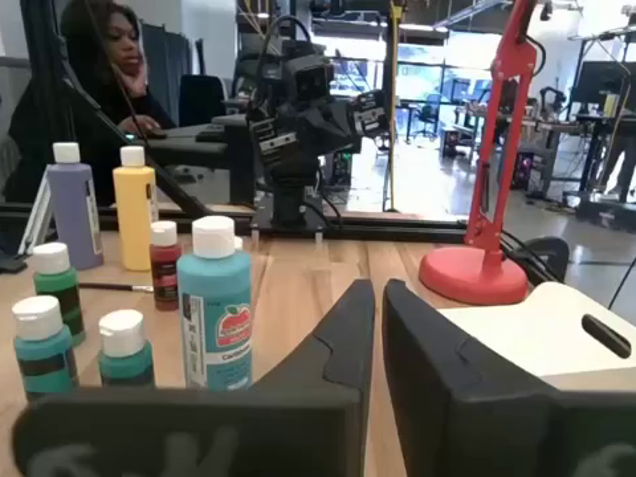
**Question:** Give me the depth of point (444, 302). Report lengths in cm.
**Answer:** 54.6 centimetres

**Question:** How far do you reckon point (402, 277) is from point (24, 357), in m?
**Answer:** 0.451 metres

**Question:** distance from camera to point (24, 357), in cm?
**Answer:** 30.4 centimetres

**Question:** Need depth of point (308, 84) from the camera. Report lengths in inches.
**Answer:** 21.4 inches

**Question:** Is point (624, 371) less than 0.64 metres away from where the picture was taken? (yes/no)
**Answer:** yes

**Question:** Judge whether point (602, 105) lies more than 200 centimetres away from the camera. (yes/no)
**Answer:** yes

